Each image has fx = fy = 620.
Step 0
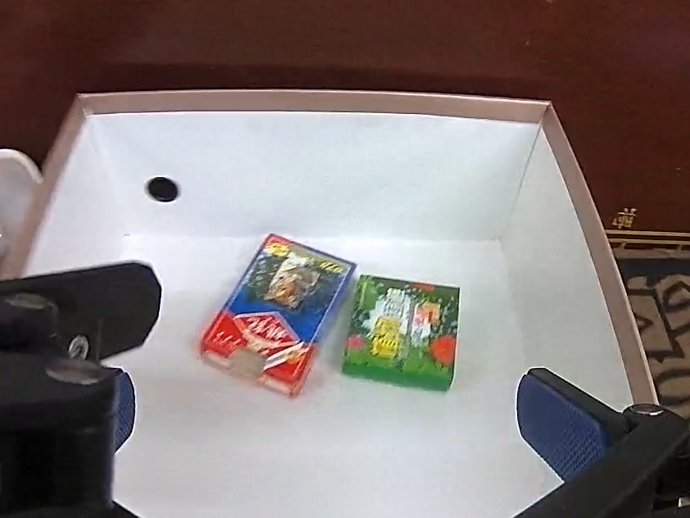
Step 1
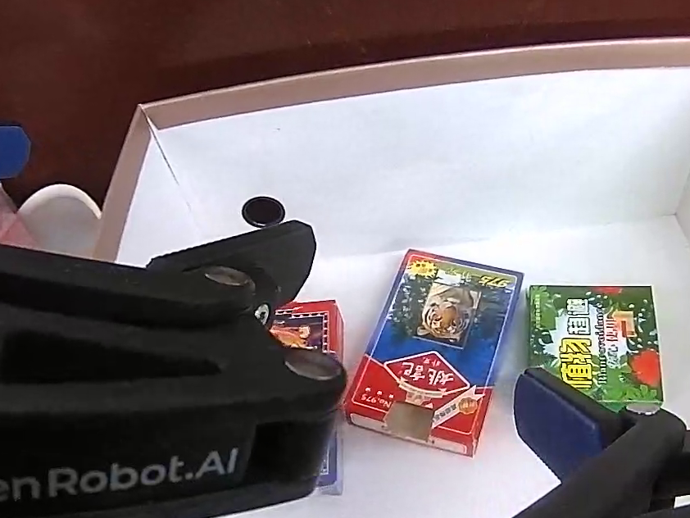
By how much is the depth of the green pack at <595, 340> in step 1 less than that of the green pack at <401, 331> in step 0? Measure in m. 0.088
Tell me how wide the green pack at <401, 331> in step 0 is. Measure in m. 0.060
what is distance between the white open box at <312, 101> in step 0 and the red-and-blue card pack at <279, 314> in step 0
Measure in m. 0.120
